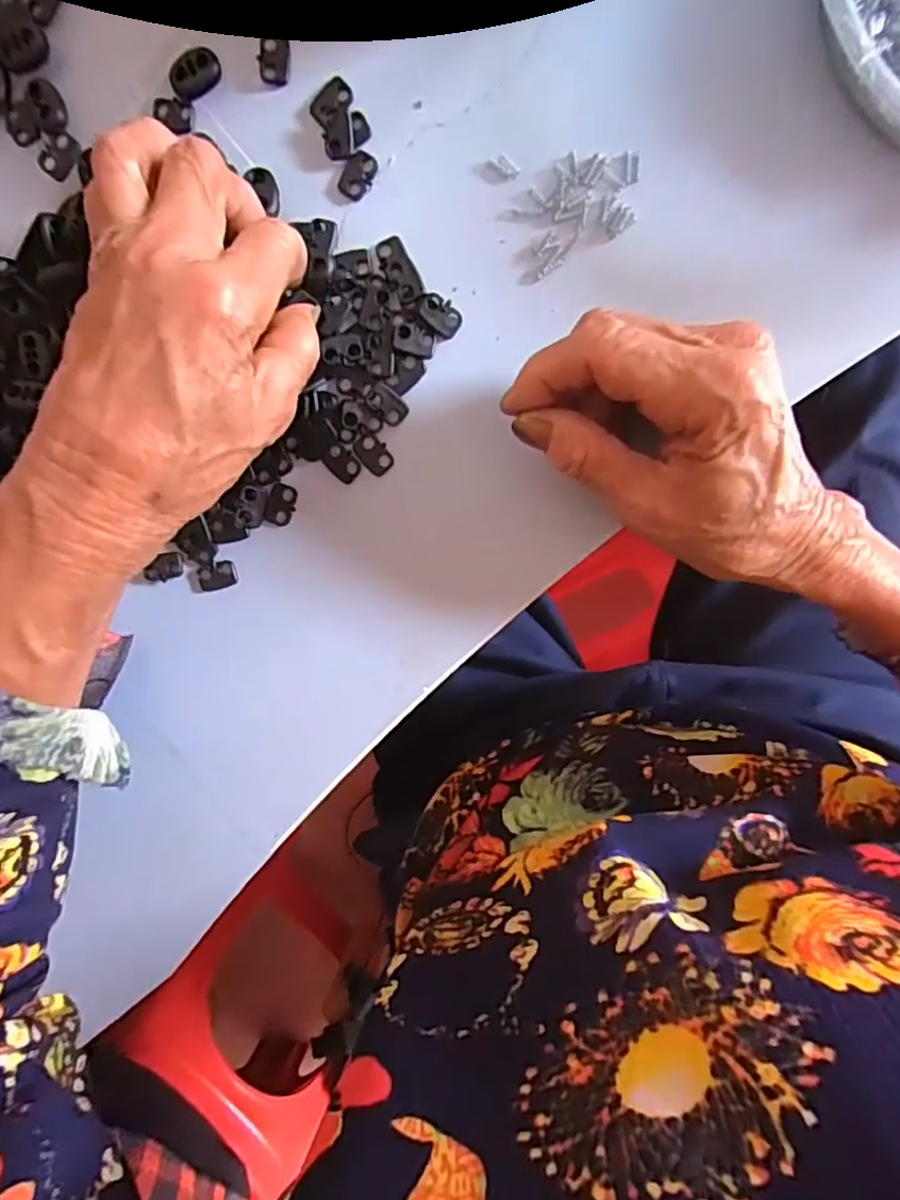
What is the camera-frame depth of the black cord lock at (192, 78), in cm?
26.0
